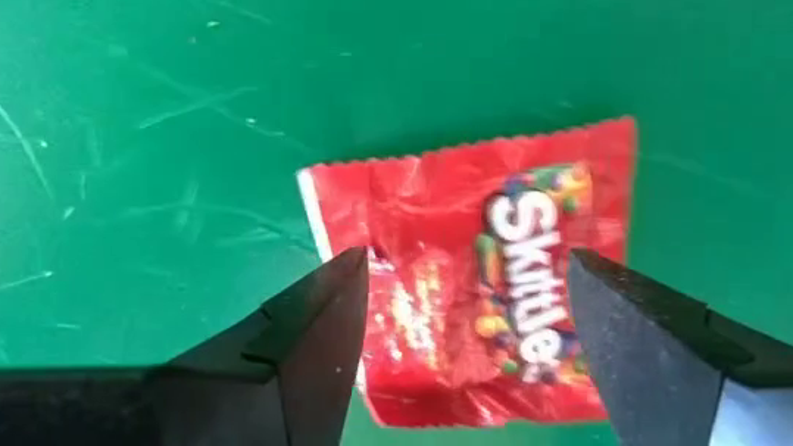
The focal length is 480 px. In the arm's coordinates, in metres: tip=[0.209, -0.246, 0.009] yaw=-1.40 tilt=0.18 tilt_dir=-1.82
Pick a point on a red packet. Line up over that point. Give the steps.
Red packet: pixel (489, 277)
Where the gripper would land: (468, 263)
Error right in the image ≈ 0.004 m
Error up in the image ≈ -0.004 m
Image right, in the arm's axes = (cos(yaw), sin(yaw)) = (cos(-1.40), sin(-1.40)) = (0.170, -0.985)
Image up, in the arm's axes = (-sin(yaw), cos(yaw)) = (0.985, 0.170)
Move = error right · image right + error up · image up = 0.004 · (0.170, -0.985) + (-0.004) · (0.985, 0.170) = (-0.003, -0.005) m
Target = tip + move = (0.209, -0.246) + (-0.003, -0.005) = (0.206, -0.251) m
Distance to move = √((-0.003)² + (-0.005)²) = 0.006 m
Lined up before the move (within 0.02 m)? 0.006 < 0.02, so yes
